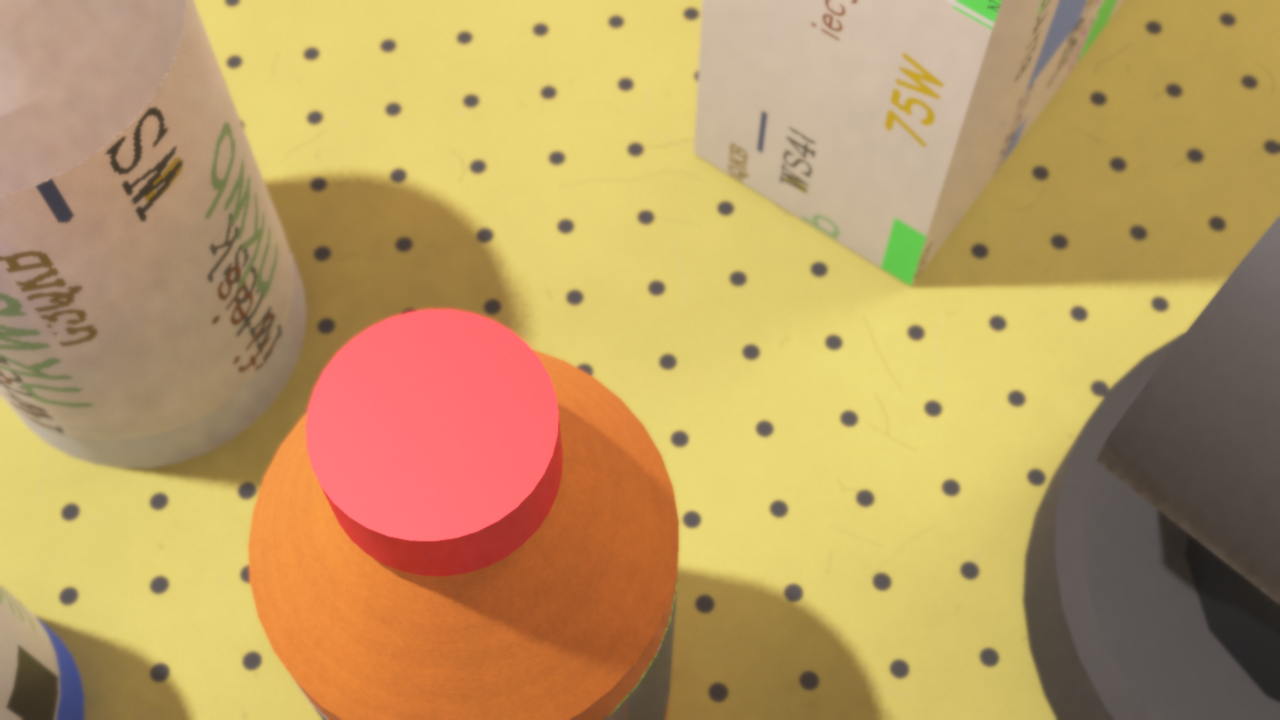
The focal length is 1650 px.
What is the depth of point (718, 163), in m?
0.36
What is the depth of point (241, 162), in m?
0.29
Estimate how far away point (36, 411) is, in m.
0.31
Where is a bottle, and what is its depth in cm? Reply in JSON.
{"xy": [467, 535], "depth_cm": 19.0}
